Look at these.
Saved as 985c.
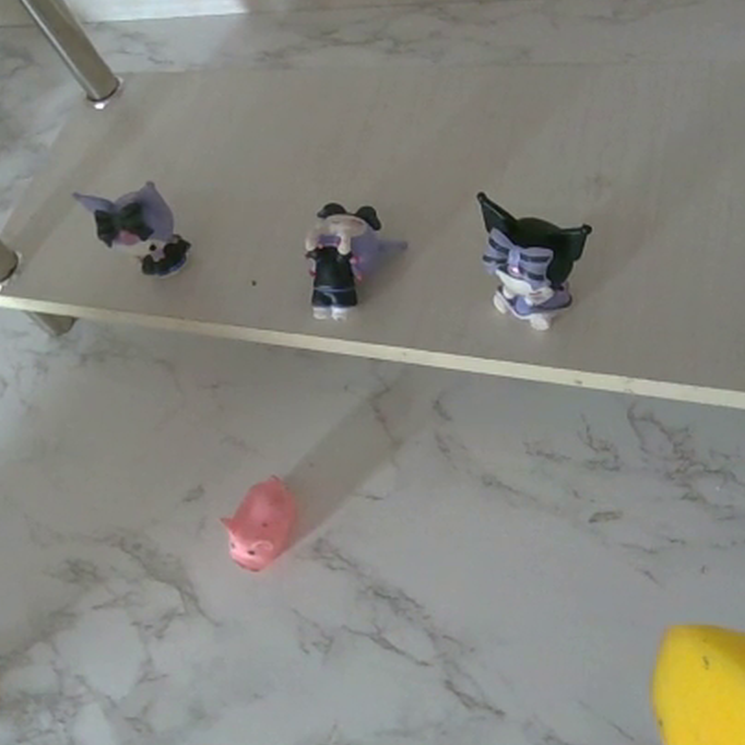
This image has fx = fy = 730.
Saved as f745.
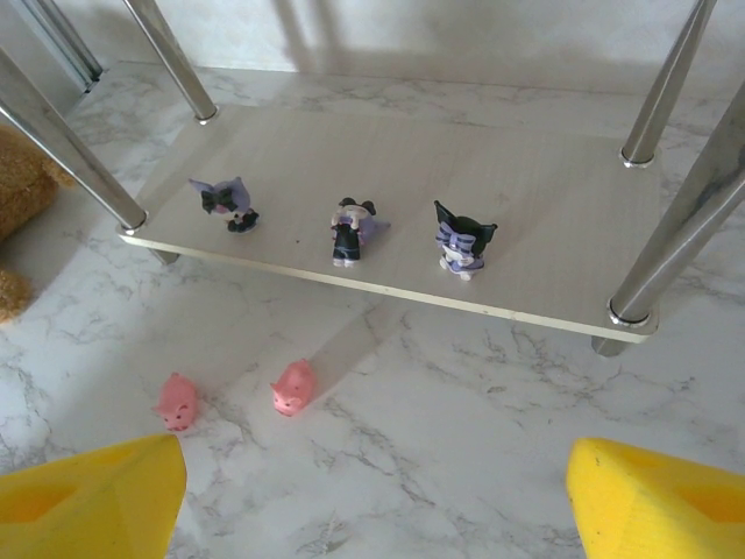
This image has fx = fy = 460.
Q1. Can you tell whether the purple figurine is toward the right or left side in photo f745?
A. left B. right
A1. A

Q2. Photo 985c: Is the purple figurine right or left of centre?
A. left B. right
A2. A

